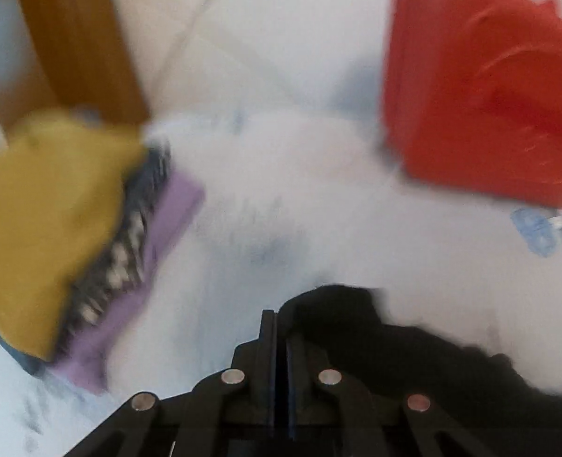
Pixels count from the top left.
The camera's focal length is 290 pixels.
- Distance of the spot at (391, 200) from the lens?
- 0.273m from the camera.
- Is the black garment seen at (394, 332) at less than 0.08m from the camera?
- nope
